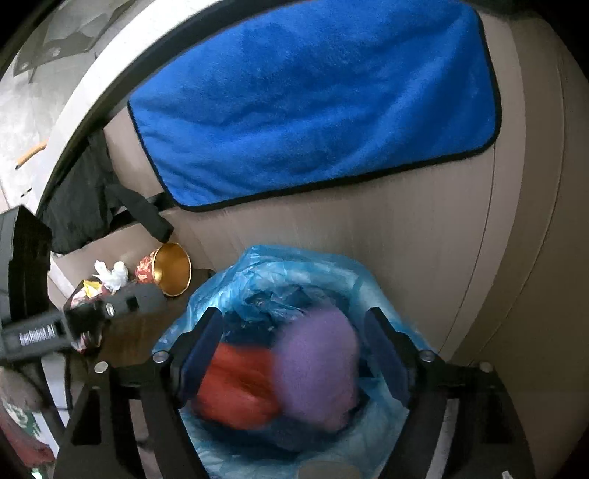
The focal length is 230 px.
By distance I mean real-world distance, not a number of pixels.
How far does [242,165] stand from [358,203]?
0.116 meters

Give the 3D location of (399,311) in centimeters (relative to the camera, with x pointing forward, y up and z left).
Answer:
(30.4, -9.4, -16.1)

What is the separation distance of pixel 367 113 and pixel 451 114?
0.076m

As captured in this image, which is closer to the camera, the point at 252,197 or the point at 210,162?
the point at 210,162

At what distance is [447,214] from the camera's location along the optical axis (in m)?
0.197

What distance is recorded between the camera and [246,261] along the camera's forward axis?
10.03 inches

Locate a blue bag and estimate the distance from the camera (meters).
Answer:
[372,287], 0.190 meters

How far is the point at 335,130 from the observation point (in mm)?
163

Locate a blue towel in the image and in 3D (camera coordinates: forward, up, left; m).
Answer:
(313, 103), at (0.151, 0.114, -0.016)

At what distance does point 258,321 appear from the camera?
236 mm

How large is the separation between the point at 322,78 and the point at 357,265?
176 millimetres

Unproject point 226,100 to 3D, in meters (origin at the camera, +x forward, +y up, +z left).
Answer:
(0.157, 0.127, 0.057)

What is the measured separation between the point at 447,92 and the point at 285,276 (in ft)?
0.786

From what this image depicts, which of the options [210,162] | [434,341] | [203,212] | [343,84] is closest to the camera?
[343,84]

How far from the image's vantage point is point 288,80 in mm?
140

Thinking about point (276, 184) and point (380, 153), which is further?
point (276, 184)

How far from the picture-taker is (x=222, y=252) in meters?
0.289

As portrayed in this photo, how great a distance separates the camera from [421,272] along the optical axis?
251 mm

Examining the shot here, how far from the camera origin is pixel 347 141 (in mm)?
167
